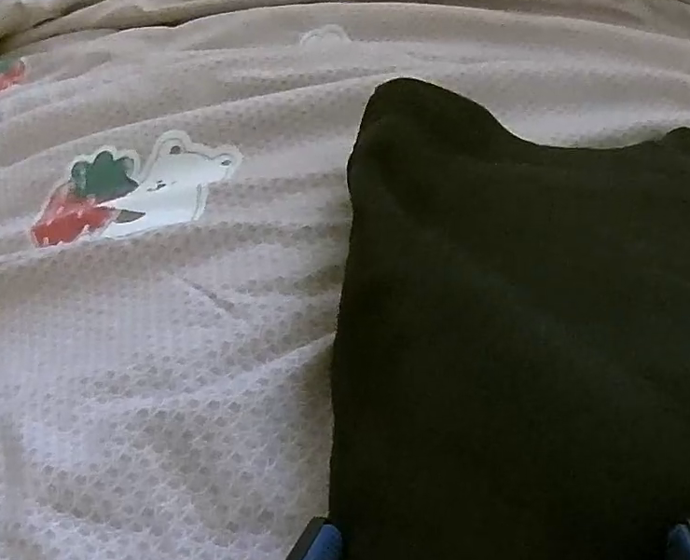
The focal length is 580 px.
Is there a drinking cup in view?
No, there isn't.
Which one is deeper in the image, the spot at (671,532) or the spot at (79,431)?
spot at (79,431)
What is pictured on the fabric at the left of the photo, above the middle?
It is a white cartoon bear with a red and green shape beside it.
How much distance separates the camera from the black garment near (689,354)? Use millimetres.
129
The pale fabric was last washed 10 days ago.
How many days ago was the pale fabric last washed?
10 days ago
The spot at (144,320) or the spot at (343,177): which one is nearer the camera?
spot at (144,320)
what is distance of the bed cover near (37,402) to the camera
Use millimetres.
168
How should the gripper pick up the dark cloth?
Pinch an edge and lift gently.
